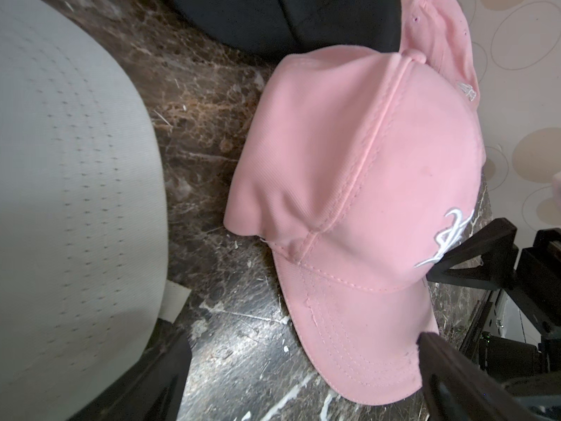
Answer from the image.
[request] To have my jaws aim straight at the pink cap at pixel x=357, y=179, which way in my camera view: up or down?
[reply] up
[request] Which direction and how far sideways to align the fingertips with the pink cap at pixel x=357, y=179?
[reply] right by 25 millimeters
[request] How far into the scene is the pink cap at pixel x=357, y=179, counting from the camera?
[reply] 108 millimeters
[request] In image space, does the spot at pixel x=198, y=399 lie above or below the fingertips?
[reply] below
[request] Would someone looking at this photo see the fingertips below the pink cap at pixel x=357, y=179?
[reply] yes
